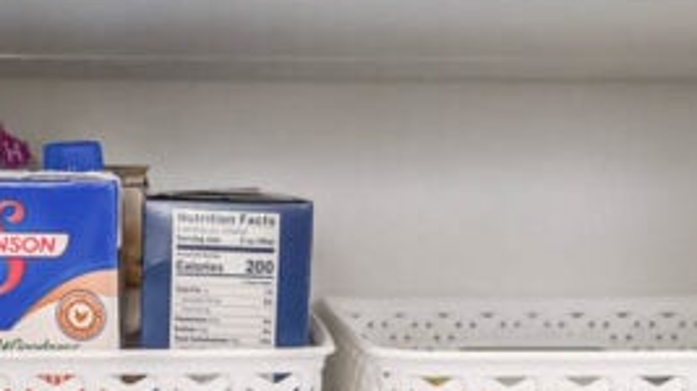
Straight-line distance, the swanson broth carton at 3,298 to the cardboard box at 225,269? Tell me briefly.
Somewhere around 92 millimeters.

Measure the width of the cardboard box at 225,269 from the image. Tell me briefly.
69 millimeters or so.

